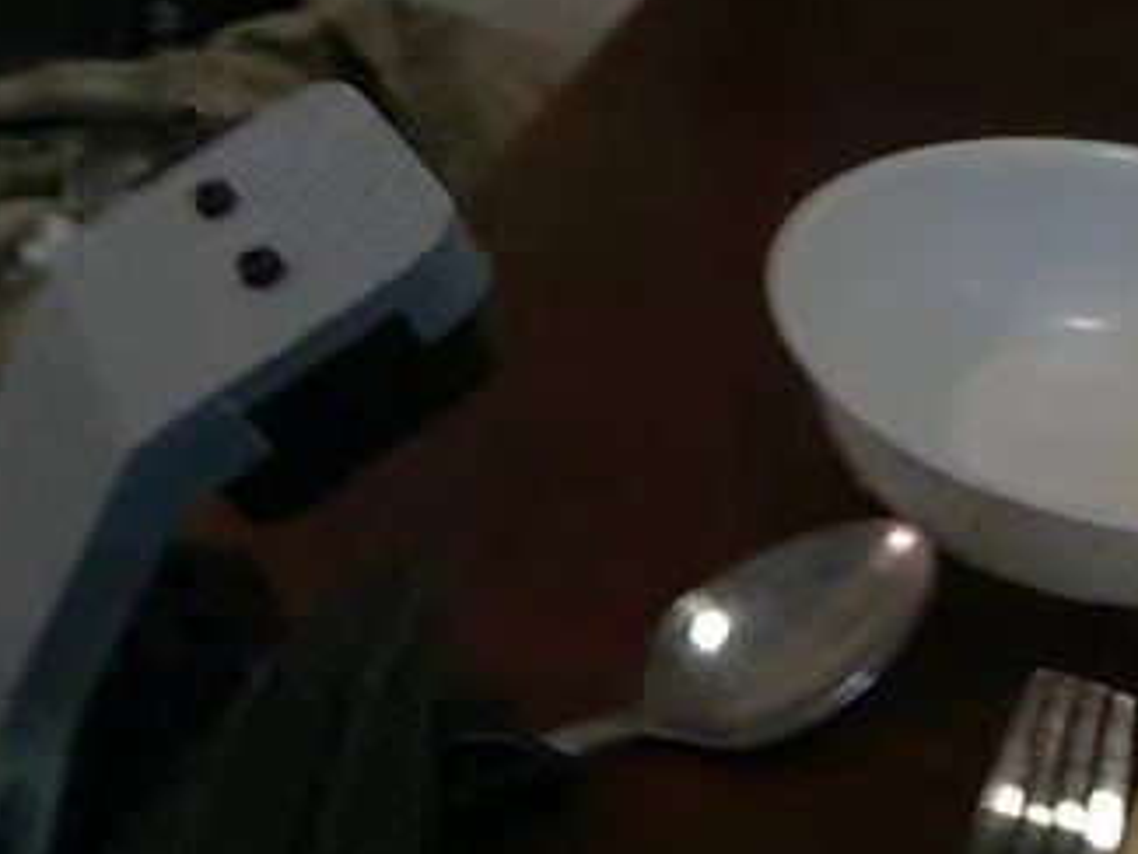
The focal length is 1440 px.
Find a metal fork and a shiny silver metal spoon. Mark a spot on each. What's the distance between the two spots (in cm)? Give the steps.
Metal fork: at (1052, 803), depth ≈ 25.5 cm
Shiny silver metal spoon: at (789, 638), depth ≈ 27.7 cm
Offset in the image plane ≈ 5.1 cm
Depth offset = 27.7 − 25.5 = 2.2 cm
Straight-line distance = √(offset in the image plane² + depth offset²) = √(5.1² + 2.2²) = 5.6 cm
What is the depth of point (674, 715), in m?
0.27
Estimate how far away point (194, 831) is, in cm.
7.5
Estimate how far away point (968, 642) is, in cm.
28.9
